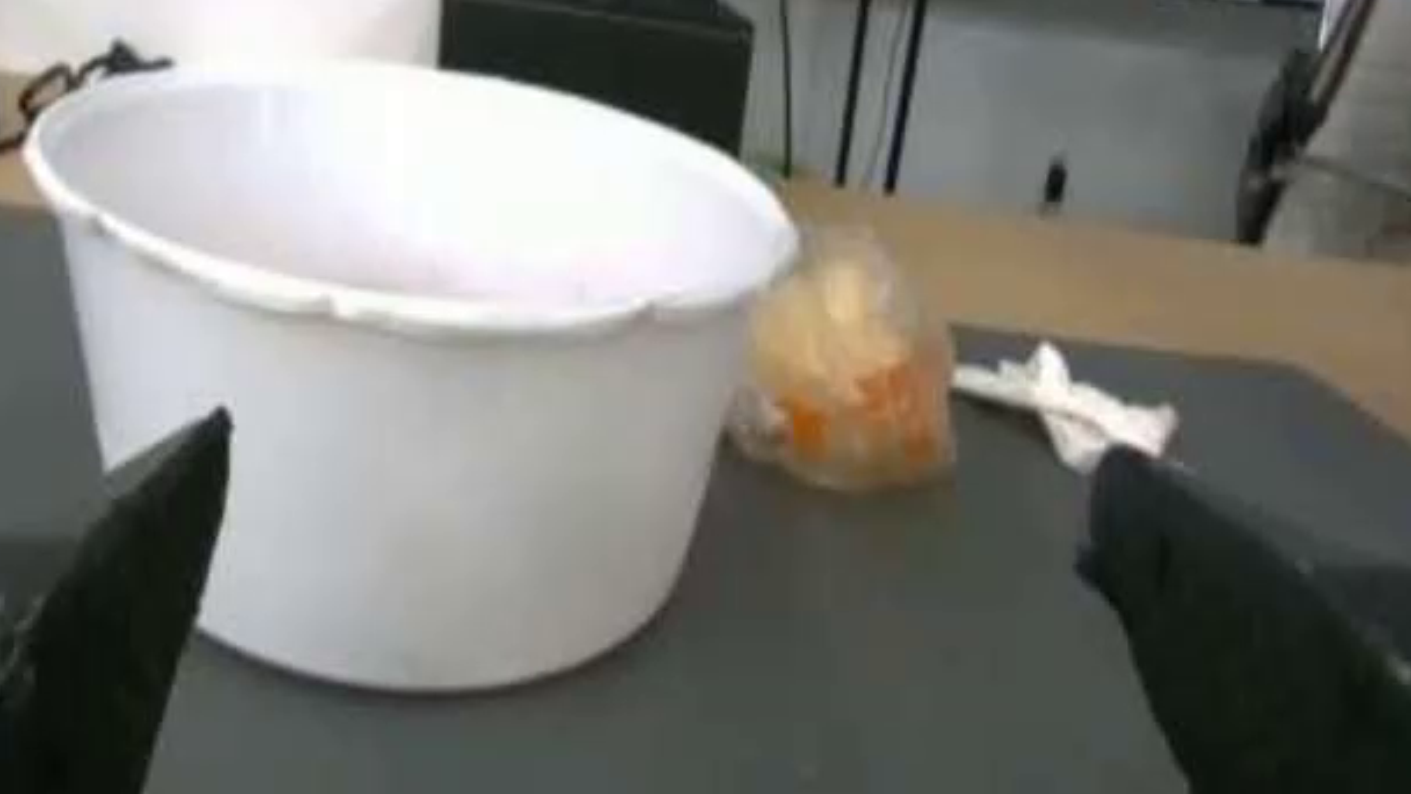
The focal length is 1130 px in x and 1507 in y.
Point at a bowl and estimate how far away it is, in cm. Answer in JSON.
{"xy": [411, 365], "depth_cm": 25.8}
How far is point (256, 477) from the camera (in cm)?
27.8
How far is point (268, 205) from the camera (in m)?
0.422
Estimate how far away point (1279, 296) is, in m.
0.772
